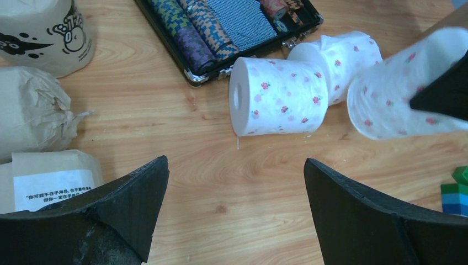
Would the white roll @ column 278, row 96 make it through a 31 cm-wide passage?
Yep
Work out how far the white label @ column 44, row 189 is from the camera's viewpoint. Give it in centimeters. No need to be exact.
21 cm
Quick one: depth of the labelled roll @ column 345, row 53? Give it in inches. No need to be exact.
14 in
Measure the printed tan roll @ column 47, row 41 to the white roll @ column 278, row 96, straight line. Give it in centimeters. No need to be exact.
28 cm
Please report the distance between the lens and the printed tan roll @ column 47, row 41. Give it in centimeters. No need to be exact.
27 cm
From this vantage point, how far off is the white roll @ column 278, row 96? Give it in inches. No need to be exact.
12 in
